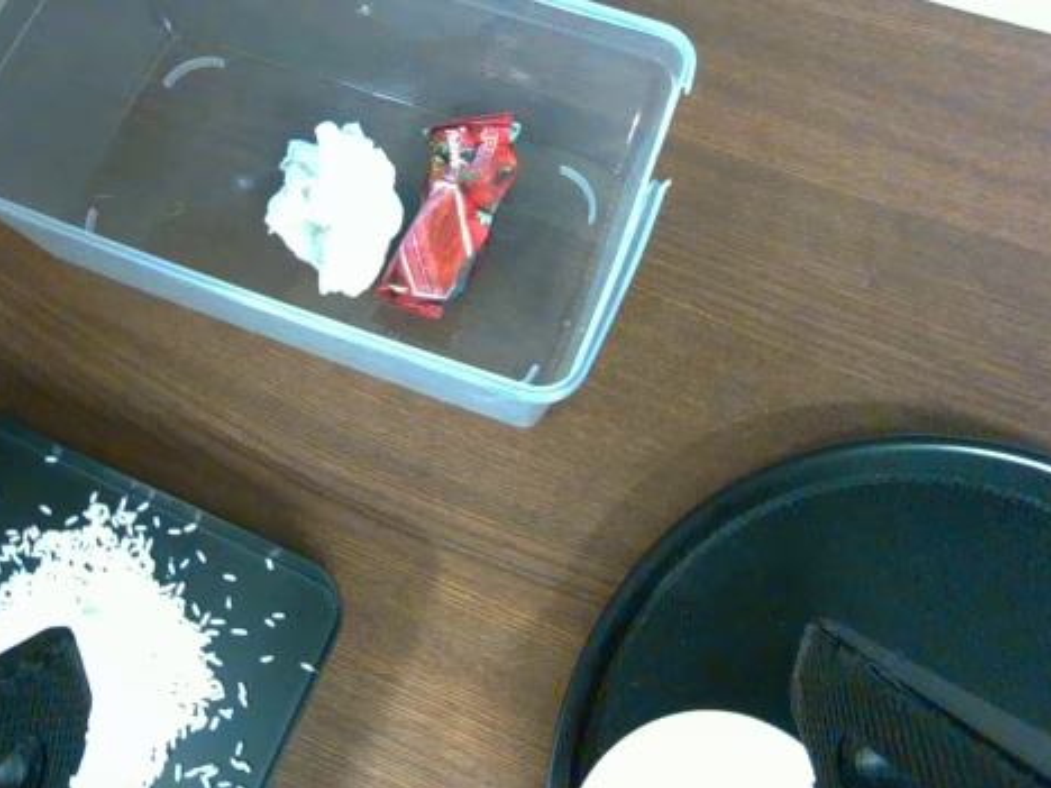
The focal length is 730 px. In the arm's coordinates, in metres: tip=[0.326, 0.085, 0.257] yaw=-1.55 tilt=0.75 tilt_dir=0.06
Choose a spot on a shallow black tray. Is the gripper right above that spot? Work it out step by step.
Shallow black tray: at (962, 546)
Where the gripper would land: (464, 639)
Gap right in the image ≈ 0.241 m
Gap up in the image ≈ 0.043 m
Image right, in the arm's axes = (cos(yaw), sin(yaw)) = (cos(-1.55), sin(-1.55)) = (0.021, -1.000)
Image up, in the arm's axes = (-sin(yaw), cos(yaw)) = (1.000, 0.021)
Move = gap right × image right + gap up × image up = 0.241 × (0.021, -1.000) + 0.043 × (1.000, 0.021) = (0.048, -0.240) m
Goal = tip + move = (0.326, 0.085) + (0.048, -0.240) = (0.374, -0.155) m
Length of the move = √(0.048² + (-0.240)²) = 0.245 m
Lined up (within 0.02 m)? 0.245 ≥ 0.02, so no
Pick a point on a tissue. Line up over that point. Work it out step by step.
Tissue: at (333, 212)
Where the gripper would land: (464, 639)
Gap right in the image ≈ -0.067 m
Gap up in the image ≈ 0.207 m
Image right, in the arm's axes = (cos(yaw), sin(yaw)) = (cos(-1.55), sin(-1.55)) = (0.021, -1.000)
Image up, in the arm's axes = (-sin(yaw), cos(yaw)) = (1.000, 0.021)
Move = gap right × image right + gap up × image up = -0.067 × (0.021, -1.000) + 0.207 × (1.000, 0.021) = (0.206, 0.071) m
Goal = tip + move = (0.326, 0.085) + (0.206, 0.071) = (0.532, 0.156) m
Length of the move = √(0.206² + 0.071²) = 0.218 m
Lined up before moving (within 0.02 m)? 0.218 ≥ 0.02, so no
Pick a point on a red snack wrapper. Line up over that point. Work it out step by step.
Red snack wrapper: at (472, 144)
Where the gripper would land: (464, 639)
Gap right in the image ≈ 0.004 m
Gap up in the image ≈ 0.255 m
Image right, in the arm's axes = (cos(yaw), sin(yaw)) = (cos(-1.55), sin(-1.55)) = (0.021, -1.000)
Image up, in the arm's axes = (-sin(yaw), cos(yaw)) = (1.000, 0.021)
Move = gap right × image right + gap up × image up = 0.004 × (0.021, -1.000) + 0.255 × (1.000, 0.021) = (0.255, 0.001) m
Goal = tip + move = (0.326, 0.085) + (0.255, 0.001) = (0.581, 0.086) m
Length of the move = √(0.255² + 0.001²) = 0.255 m
Lined up before moving (within 0.02 m)? 0.255 ≥ 0.02, so no
